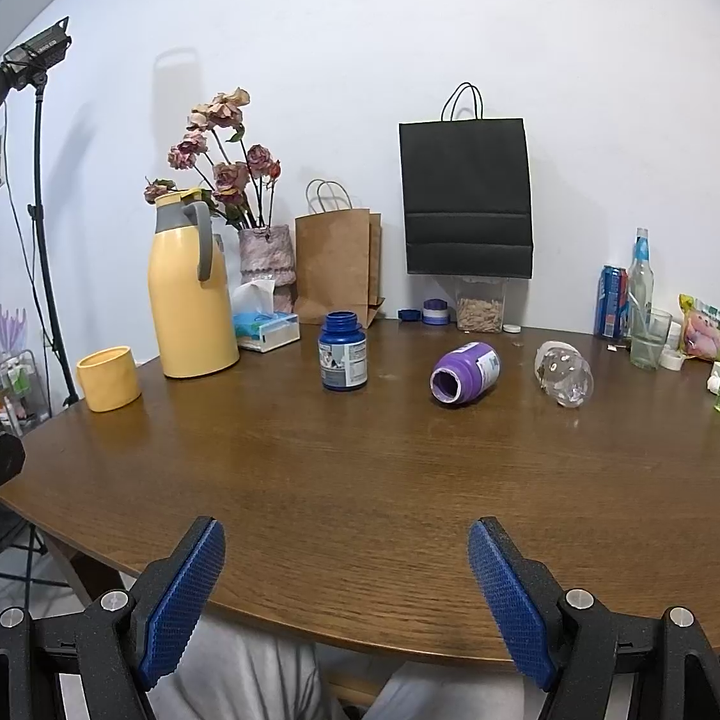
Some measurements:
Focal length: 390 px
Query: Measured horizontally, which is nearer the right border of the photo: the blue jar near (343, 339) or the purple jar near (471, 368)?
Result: the purple jar
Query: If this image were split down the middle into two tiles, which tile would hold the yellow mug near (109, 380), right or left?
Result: left
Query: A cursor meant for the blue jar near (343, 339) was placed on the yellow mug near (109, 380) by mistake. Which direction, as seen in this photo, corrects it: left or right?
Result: right
